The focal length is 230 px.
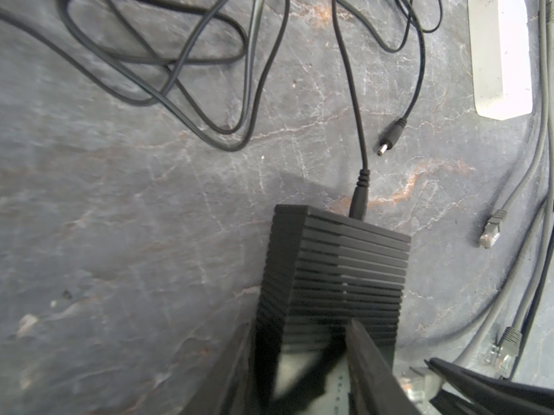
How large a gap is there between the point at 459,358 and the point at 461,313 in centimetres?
3.4

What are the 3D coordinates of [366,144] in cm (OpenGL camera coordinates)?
(5.5, 3.6, -13.9)

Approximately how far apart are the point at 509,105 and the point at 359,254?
217mm

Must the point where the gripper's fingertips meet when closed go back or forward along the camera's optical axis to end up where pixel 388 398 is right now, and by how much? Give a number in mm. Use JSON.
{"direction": "back", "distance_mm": 33}

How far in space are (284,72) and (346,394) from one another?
0.446ft

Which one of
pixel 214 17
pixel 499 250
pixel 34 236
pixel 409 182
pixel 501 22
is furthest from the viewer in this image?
pixel 499 250

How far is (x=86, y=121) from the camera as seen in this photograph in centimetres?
8.2

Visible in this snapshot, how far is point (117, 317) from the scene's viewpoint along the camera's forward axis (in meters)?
0.09

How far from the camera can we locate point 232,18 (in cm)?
10.2

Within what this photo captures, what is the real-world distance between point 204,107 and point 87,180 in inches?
1.86

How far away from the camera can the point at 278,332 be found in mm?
84

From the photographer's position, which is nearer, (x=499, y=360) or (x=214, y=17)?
(x=214, y=17)

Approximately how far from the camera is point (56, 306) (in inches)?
3.11

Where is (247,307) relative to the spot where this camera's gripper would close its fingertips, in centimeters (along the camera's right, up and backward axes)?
(-1.9, 0.8, -1.1)

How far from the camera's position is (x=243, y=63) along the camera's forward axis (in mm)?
106

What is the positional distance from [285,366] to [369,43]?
0.554ft

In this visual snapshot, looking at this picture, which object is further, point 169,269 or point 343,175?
point 343,175

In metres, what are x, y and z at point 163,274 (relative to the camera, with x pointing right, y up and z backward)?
(-0.042, -0.023, -0.092)

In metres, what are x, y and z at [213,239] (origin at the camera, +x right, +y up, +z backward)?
(-0.026, -0.012, -0.100)

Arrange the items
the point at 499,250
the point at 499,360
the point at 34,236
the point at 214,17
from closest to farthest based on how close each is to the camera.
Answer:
the point at 34,236, the point at 214,17, the point at 499,360, the point at 499,250

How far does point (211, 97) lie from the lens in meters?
0.10

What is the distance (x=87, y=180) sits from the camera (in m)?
0.08

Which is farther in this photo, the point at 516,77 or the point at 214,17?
the point at 516,77

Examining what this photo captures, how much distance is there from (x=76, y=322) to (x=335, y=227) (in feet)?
0.30

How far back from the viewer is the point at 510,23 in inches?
7.50

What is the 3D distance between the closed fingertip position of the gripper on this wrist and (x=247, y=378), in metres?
0.03

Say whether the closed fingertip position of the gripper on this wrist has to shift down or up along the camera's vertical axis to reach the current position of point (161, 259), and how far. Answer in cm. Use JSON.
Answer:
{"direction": "up", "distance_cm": 3.1}
